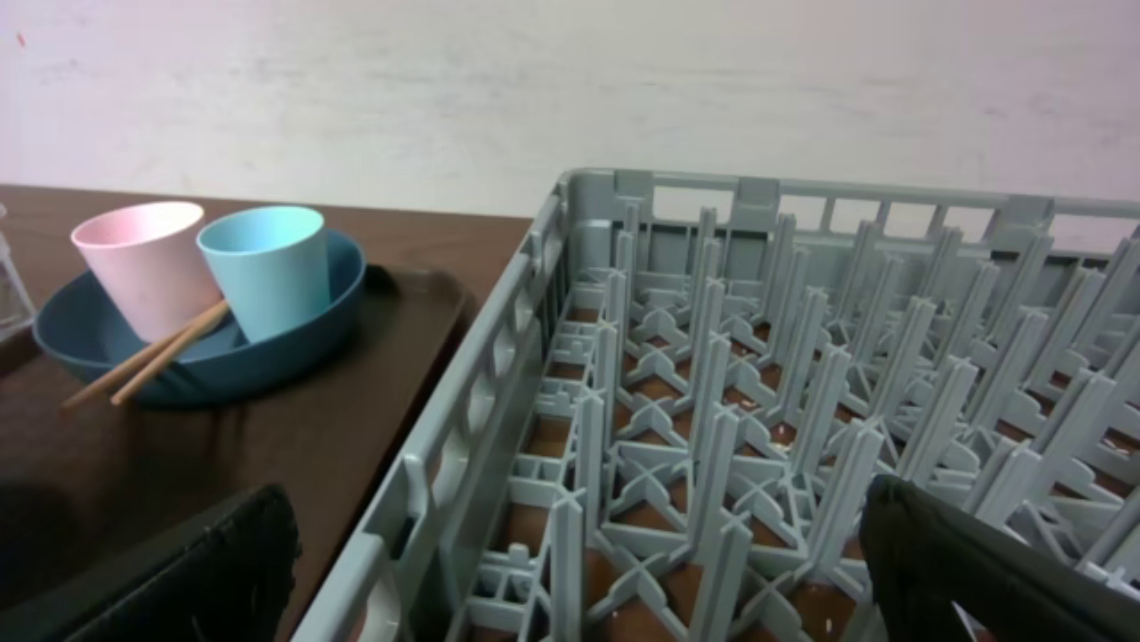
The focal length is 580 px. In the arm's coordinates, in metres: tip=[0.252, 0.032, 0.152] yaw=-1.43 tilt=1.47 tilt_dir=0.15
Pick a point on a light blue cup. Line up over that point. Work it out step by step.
Light blue cup: pixel (275, 296)
Where the gripper would land: below the picture
Offset right in the picture: about -0.190 m
Offset up in the picture: about 0.259 m
Picture right, in the arm's axes = (cos(yaw), sin(yaw)) = (cos(-1.43), sin(-1.43)) = (0.140, -0.990)
Picture up, in the arm's axes = (-sin(yaw), cos(yaw)) = (0.990, 0.140)
Move = offset right * picture right + offset up * picture up = -0.190 * (0.140, -0.990) + 0.259 * (0.990, 0.140) = (0.230, 0.224) m
New position = tip + move = (0.252, 0.032) + (0.230, 0.224) = (0.482, 0.256) m
Length of the move = sqrt(0.230^2 + 0.224^2) = 0.321 m
Lined up already (within 0.02 m)? 0.321 >= 0.02, so no
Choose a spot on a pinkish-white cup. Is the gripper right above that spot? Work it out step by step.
Pinkish-white cup: pixel (136, 243)
Where the gripper would land: below the picture
Offset right in the picture: about -0.270 m
Offset up in the picture: about 0.263 m
Picture right, in the arm's axes = (cos(yaw), sin(yaw)) = (cos(-1.43), sin(-1.43)) = (0.140, -0.990)
Picture up, in the arm's axes = (-sin(yaw), cos(yaw)) = (0.990, 0.140)
Move = offset right * picture right + offset up * picture up = -0.270 * (0.140, -0.990) + 0.263 * (0.990, 0.140) = (0.223, 0.304) m
New position = tip + move = (0.252, 0.032) + (0.223, 0.304) = (0.475, 0.336) m
Length of the move = sqrt(0.223^2 + 0.304^2) = 0.377 m
Lined up (within 0.02 m)? 0.377 >= 0.02, so no
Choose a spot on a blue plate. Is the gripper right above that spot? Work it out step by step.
Blue plate: pixel (227, 368)
Where the gripper would land: below the picture
Offset right in the picture: about -0.201 m
Offset up in the picture: about 0.207 m
Picture right, in the arm's axes = (cos(yaw), sin(yaw)) = (cos(-1.43), sin(-1.43)) = (0.140, -0.990)
Picture up, in the arm's axes = (-sin(yaw), cos(yaw)) = (0.990, 0.140)
Move = offset right * picture right + offset up * picture up = -0.201 * (0.140, -0.990) + 0.207 * (0.990, 0.140) = (0.177, 0.228) m
New position = tip + move = (0.252, 0.032) + (0.177, 0.228) = (0.429, 0.260) m
Length of the move = sqrt(0.177^2 + 0.228^2) = 0.289 m
Lined up (within 0.02 m)? 0.289 >= 0.02, so no
